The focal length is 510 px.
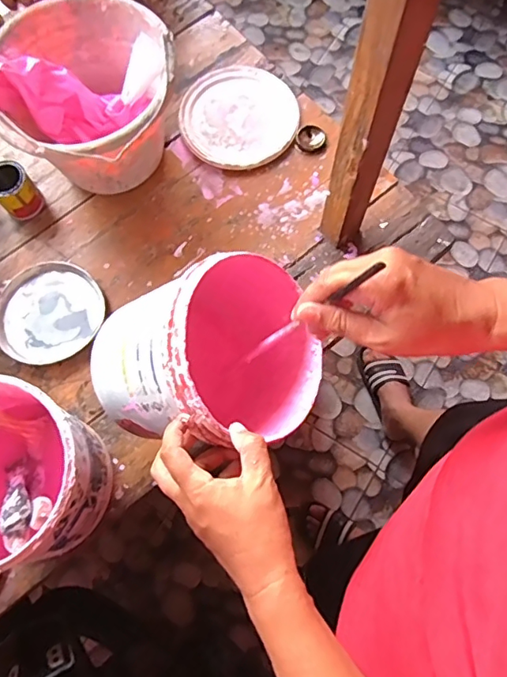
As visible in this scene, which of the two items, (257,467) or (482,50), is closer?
(257,467)

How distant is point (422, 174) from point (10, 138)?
1.326m

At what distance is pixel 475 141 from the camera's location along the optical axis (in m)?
1.623

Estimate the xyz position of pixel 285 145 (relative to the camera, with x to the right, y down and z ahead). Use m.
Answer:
(0.048, -0.291, 0.767)

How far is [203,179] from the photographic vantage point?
0.766 m

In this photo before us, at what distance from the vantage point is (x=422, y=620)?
1.360 ft

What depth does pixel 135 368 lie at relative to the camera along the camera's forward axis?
0.489 metres

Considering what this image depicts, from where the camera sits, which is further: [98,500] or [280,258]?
[280,258]

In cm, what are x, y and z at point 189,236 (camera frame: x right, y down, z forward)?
(-9.3, -14.8, 73.6)

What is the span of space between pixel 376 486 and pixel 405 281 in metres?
1.103

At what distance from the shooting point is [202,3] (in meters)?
0.873

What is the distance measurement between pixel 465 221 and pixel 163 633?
1416mm

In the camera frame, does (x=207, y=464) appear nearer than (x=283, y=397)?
Yes

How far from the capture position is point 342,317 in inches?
14.86

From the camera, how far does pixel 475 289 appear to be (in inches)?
14.44

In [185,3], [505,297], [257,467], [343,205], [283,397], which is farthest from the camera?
[185,3]

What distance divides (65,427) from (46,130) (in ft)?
1.402

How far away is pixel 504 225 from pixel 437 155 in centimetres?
30.6

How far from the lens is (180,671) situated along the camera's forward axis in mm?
879

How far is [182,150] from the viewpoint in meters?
0.778

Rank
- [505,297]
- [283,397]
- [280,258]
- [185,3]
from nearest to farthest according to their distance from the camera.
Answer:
1. [505,297]
2. [283,397]
3. [280,258]
4. [185,3]

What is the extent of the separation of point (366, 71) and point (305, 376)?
29.0 cm

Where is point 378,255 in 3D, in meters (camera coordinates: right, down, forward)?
(0.089, -0.059, 0.364)
